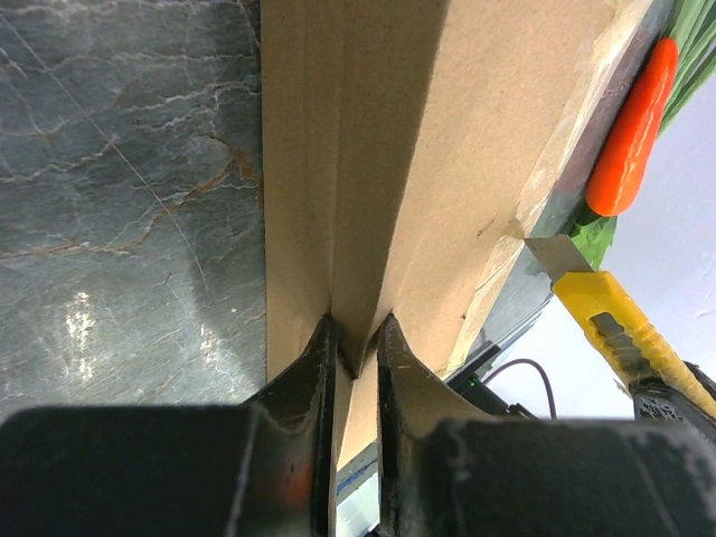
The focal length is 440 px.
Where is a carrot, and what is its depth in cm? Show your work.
Pixel: (615, 181)
Opposite edges: (601, 215), (675, 41)
Span in pixels = √((675 - 601)² + (215 - 41)²) = 189 px
True span ≈ 16.2 cm
Distance = focal length × true span / span in pixels = 440 × 16.2 / 189 = 37.7 cm
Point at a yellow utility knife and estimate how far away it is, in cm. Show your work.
Pixel: (618, 329)
Opposite edges: (595, 349), (641, 311)
Span in pixels = √((641 - 595)² + (349 - 311)²) = 60 px
True span ≈ 2.2 cm
Distance = focal length × true span / span in pixels = 440 × 2.2 / 60 = 16.1 cm
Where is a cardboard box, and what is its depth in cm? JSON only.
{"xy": [423, 122], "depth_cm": 7.6}
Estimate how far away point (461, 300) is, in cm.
16.8
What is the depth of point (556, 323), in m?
0.795
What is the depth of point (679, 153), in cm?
60.0
